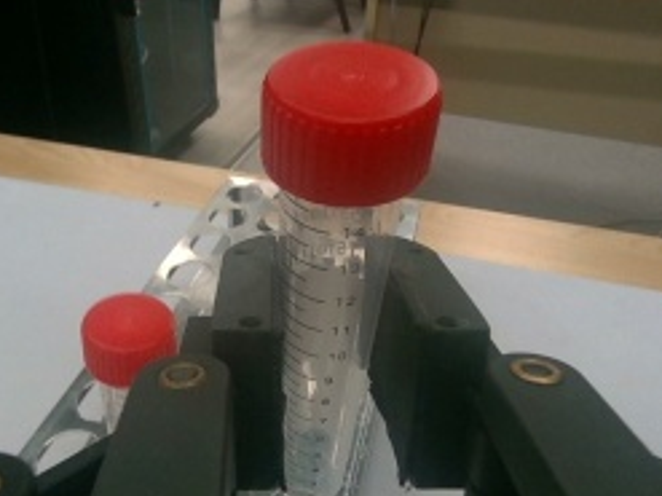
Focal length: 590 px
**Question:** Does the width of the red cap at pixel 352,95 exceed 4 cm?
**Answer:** no

